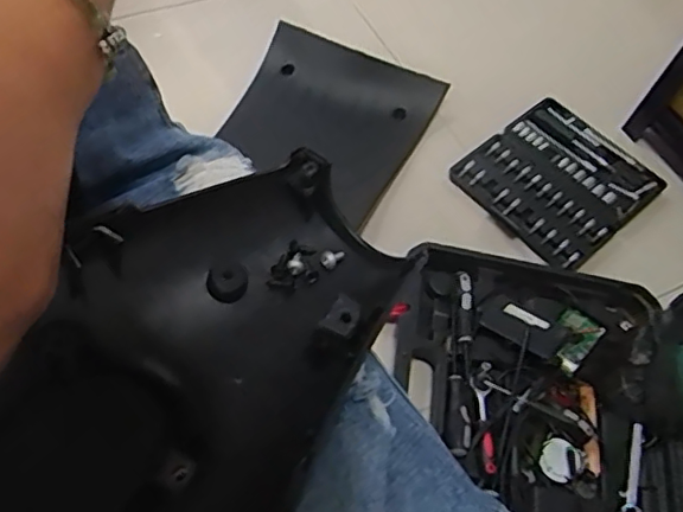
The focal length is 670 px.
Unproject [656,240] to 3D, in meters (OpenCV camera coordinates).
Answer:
(0.500, -0.026, 1.115)

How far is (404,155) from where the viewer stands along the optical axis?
1.074m

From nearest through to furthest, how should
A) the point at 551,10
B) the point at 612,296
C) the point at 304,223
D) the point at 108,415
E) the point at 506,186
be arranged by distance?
the point at 108,415 < the point at 304,223 < the point at 612,296 < the point at 506,186 < the point at 551,10

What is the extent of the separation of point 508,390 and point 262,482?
0.612m

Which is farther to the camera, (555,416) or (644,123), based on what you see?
(644,123)

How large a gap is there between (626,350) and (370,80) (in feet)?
1.788

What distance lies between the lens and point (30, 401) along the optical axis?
0.263 m

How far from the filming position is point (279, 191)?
11.93 inches

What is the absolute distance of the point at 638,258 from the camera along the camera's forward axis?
3.710 ft

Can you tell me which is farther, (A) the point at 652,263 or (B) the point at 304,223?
(A) the point at 652,263

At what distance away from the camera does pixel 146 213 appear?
0.276 meters

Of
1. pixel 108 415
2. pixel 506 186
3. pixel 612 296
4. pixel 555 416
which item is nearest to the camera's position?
pixel 108 415

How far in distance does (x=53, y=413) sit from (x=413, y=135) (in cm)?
87.3

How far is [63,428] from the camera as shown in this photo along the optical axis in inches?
10.26

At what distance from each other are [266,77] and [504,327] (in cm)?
56.1

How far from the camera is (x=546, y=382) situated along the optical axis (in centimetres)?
82.6

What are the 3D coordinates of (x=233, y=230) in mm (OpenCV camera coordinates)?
(-50, -12, 300)

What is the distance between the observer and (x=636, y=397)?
2.895 ft

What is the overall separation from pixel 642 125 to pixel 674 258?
0.224 meters

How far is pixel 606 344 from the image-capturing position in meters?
0.948

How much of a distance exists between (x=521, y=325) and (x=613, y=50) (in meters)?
0.933

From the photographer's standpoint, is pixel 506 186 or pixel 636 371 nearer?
pixel 636 371

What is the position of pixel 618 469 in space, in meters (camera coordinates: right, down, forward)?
(0.320, 0.249, 0.808)
